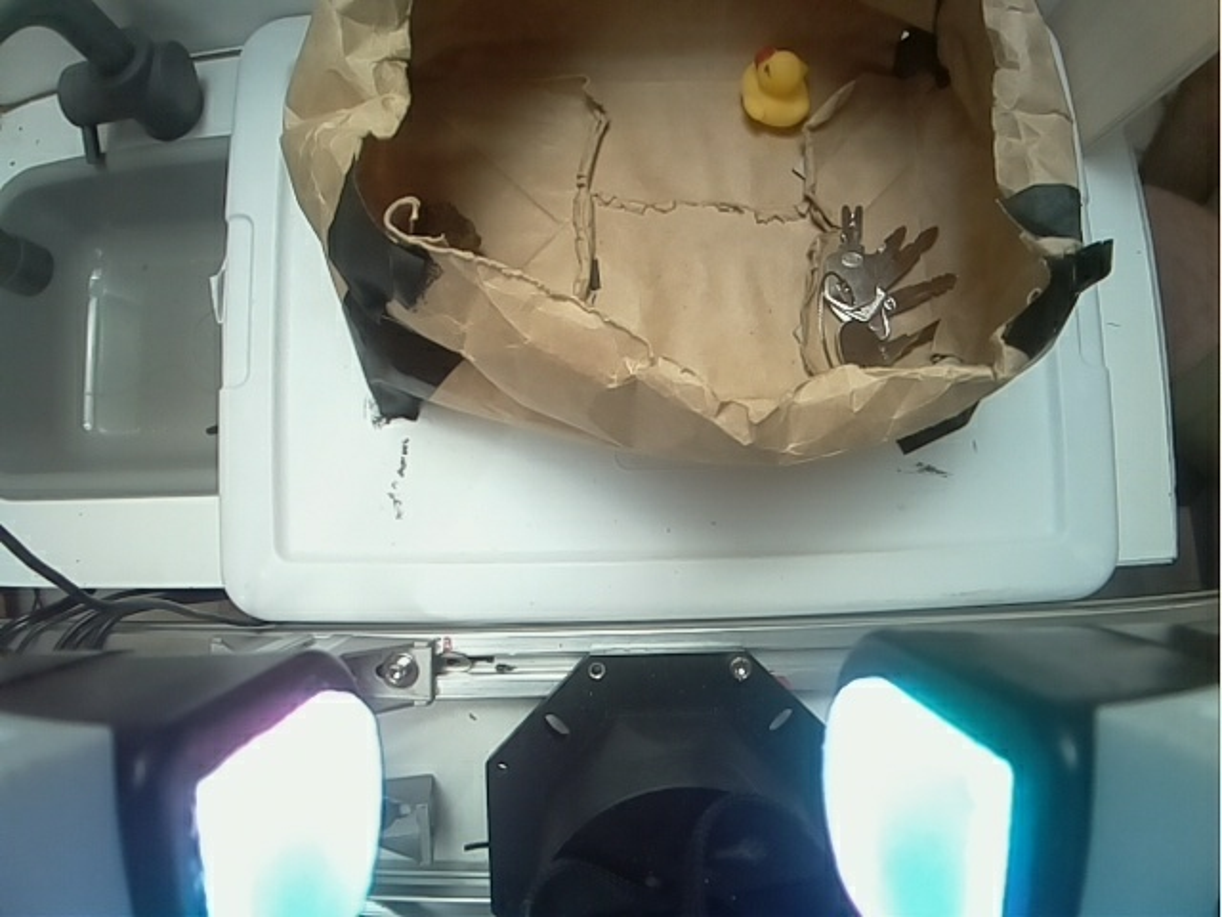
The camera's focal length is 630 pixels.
Q1. What width must the gripper clear to close on the yellow rubber duck at x=774, y=81? Answer in inches.
A1. 1.1 in

Q2. Quick check: how far is the yellow rubber duck at x=774, y=81 from the paper bag at x=575, y=249? Answer in inches.
A2. 4.4 in

Q3. Say the depth of the yellow rubber duck at x=774, y=81. Answer in inches.
A3. 10.5 in

